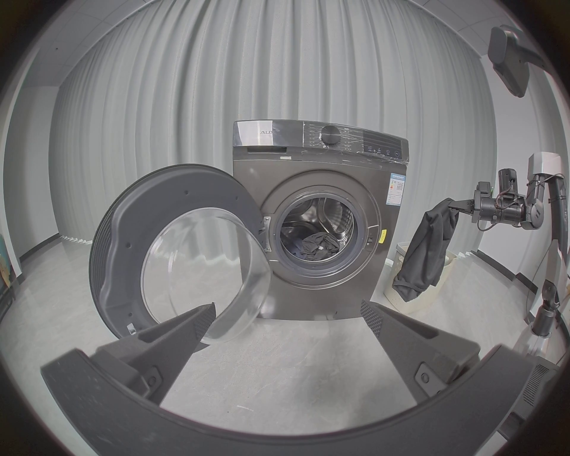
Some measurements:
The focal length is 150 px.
Give me the signed offset of the small white label from the camera along each of the axes x right, y down, z forward, in inches.
(15.2, -6.6, 17.6)

